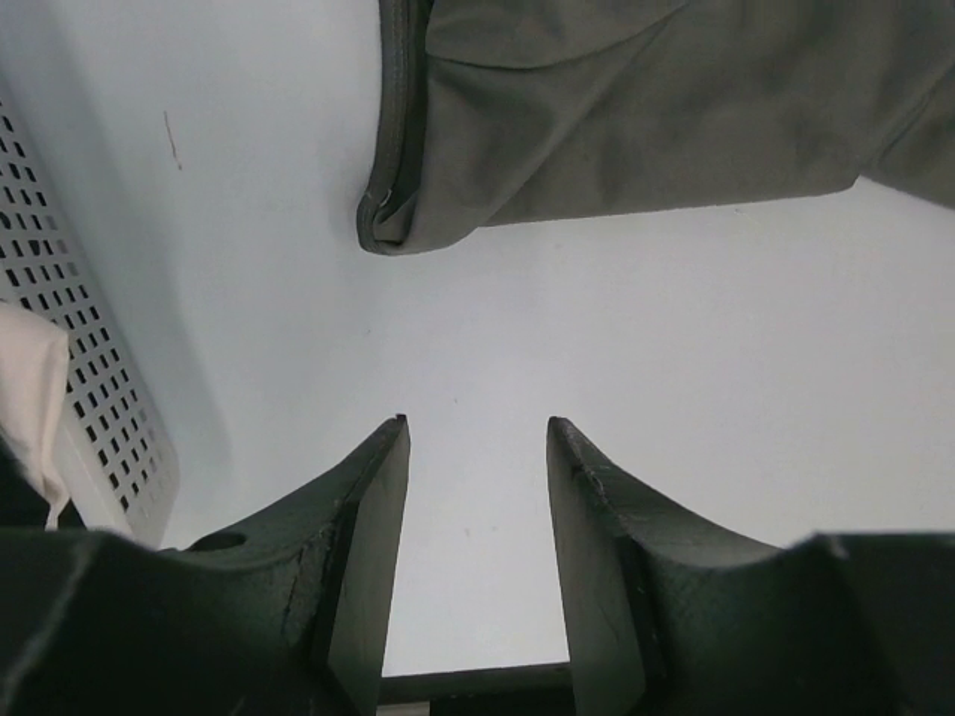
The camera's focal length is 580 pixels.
Before grasping the perforated white basket at <114, 458>, should you move the gripper right?
[A] No
[B] Yes
[A] No
In this picture, the grey cloth at <531, 111> is left of the gripper or right?
[A] left
[B] right
[B] right
Give the along-axis distance from the fingertip plane to the grey cloth at <531, 111>.
[A] 23 centimeters
[B] 10 centimeters
[C] 15 centimeters
[C] 15 centimeters
Teleop check — nudging the hand 2 centimeters forward, would it still be short of the perforated white basket at <114, 458>?
[A] Yes
[B] No
[A] Yes
